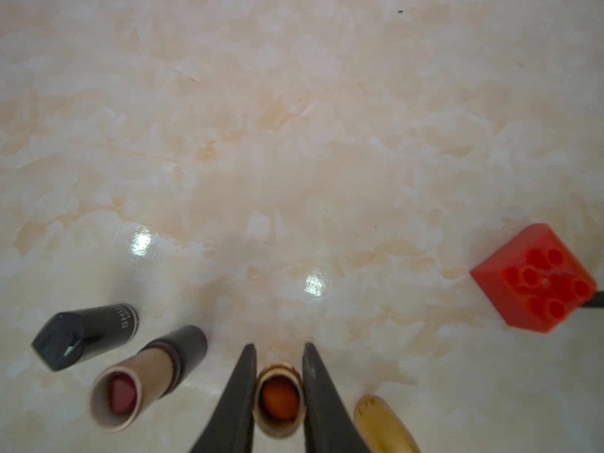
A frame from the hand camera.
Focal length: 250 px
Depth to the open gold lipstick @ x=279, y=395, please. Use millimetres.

Close to 78 mm.

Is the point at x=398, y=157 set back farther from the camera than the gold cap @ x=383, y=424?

Yes

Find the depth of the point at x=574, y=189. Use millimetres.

169 mm from the camera.

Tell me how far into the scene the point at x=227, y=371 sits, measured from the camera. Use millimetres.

About 130 mm.

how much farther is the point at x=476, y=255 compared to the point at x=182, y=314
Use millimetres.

Depth difference is 22 mm.

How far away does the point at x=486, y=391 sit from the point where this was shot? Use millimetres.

Close to 141 mm.

